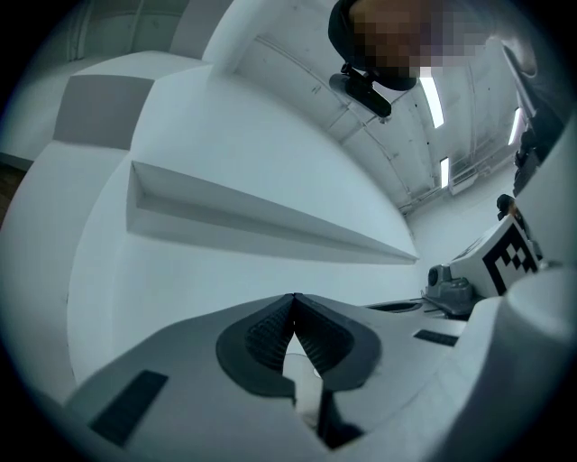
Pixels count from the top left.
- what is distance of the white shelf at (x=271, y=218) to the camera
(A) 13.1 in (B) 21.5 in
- B
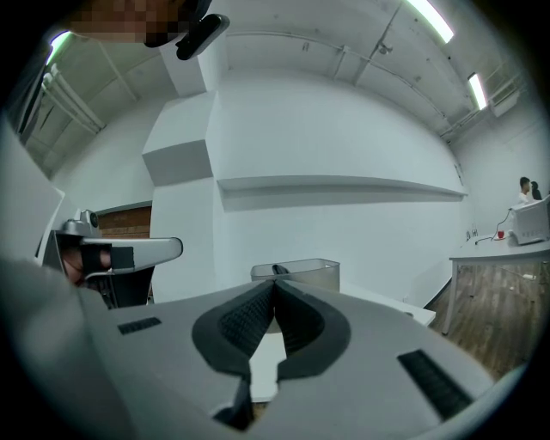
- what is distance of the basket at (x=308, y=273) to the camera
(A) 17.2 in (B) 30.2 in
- A
